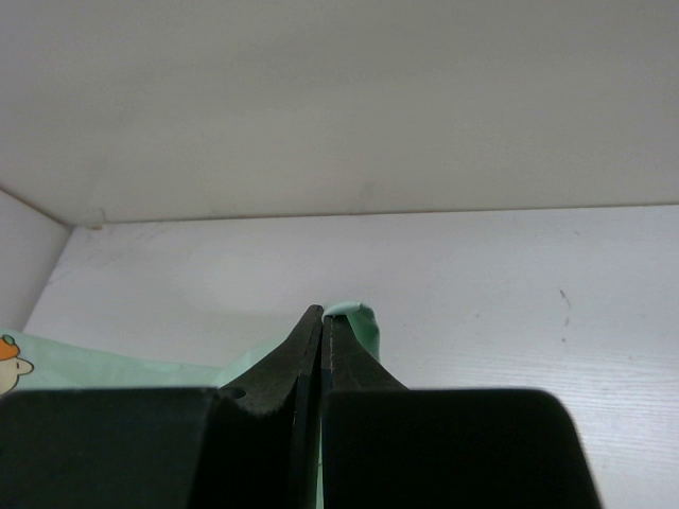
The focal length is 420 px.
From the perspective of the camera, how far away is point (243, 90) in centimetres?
42.4

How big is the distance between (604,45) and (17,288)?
895 mm

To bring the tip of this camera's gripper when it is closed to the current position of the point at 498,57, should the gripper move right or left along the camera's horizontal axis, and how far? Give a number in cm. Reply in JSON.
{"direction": "right", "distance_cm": 13.7}

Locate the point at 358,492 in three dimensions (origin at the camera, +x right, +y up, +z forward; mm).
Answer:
(1, -16, 29)

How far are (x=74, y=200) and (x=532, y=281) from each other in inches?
27.80

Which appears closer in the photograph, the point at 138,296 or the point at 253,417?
the point at 253,417

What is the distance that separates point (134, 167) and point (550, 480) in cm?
64.0

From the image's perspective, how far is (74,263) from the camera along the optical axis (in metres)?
0.740

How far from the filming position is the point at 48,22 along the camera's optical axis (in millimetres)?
384

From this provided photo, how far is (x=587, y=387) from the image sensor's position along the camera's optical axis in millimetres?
414

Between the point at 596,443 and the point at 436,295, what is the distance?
0.215 metres

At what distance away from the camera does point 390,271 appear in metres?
0.540

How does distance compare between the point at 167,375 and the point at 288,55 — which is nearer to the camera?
the point at 288,55

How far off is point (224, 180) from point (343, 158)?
7.13 inches

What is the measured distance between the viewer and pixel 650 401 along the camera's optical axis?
39.4cm

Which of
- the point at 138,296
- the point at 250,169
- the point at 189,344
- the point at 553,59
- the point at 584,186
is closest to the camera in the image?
the point at 553,59

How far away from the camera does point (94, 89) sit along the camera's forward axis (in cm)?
45.3

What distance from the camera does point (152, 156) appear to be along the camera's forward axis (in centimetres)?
54.9

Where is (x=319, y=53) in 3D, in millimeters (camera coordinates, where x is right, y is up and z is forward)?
(-19, 182, 373)

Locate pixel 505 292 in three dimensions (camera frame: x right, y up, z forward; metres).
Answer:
(0.189, -0.040, 0.482)

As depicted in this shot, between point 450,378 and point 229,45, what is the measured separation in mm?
400

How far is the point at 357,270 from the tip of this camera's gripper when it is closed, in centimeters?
40.8

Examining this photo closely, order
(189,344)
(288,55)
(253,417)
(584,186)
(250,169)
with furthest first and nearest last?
(189,344), (250,169), (584,186), (288,55), (253,417)

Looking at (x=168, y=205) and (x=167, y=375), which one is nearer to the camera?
(x=167, y=375)

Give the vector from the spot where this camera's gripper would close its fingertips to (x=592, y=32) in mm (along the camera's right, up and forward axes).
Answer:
(199, 193, 170)

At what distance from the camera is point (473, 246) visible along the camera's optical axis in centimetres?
52.1

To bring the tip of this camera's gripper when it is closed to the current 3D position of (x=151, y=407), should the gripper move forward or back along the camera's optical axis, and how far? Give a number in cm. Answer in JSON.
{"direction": "back", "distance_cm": 11.6}
